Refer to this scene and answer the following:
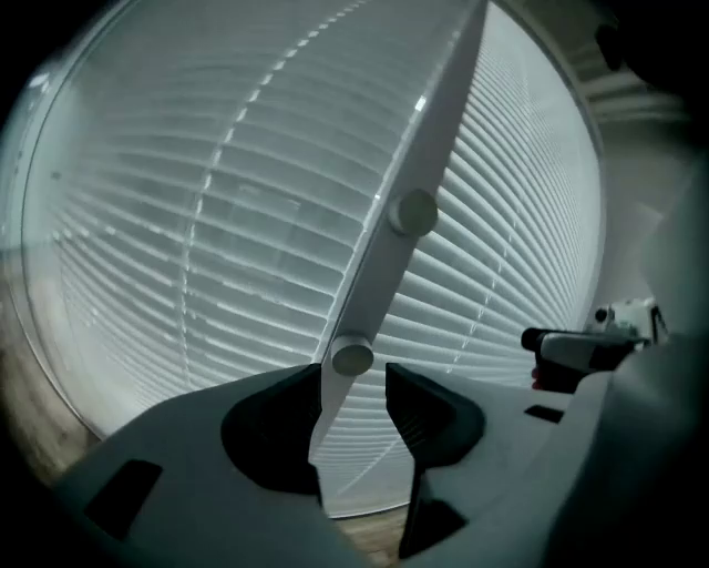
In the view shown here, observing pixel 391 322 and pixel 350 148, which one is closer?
pixel 350 148

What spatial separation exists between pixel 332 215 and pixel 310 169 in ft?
0.137

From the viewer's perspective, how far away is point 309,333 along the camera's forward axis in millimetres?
149

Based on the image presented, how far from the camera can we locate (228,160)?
96 millimetres

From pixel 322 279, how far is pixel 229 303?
0.087 meters

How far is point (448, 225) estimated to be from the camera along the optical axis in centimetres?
15.6

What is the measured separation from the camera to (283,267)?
130 mm

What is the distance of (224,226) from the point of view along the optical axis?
11.1 centimetres

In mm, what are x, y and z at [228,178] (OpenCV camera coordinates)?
(-101, -84, 101)

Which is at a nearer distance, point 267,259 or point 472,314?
point 267,259

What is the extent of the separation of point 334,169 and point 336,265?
0.260 feet

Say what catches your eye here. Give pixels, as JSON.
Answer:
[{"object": "post", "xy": [438, 133]}]

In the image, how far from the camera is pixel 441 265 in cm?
16.7

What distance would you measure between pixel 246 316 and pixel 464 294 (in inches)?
9.39

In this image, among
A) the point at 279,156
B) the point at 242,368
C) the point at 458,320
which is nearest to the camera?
the point at 279,156

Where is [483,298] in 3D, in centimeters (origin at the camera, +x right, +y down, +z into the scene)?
(17.4, 2.0, 19.5)

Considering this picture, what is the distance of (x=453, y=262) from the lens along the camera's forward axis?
16.9 centimetres

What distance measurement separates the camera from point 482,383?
0.226 m
